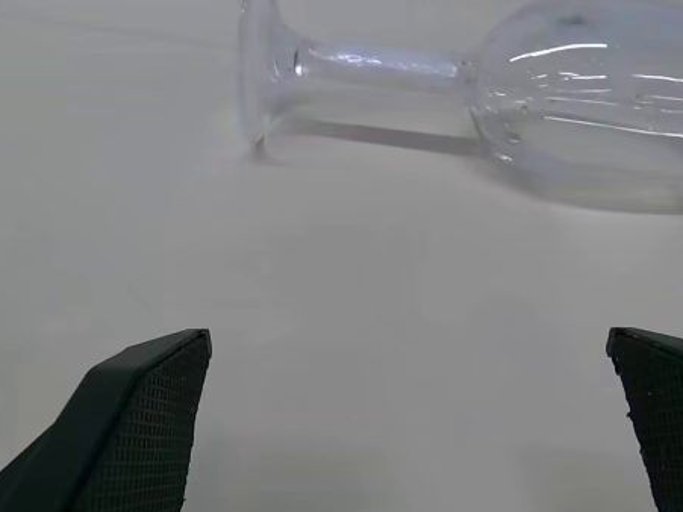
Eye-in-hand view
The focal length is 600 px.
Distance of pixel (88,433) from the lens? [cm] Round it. 6 cm
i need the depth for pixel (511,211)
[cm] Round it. 24 cm
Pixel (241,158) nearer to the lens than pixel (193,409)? no
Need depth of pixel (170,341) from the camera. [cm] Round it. 9 cm
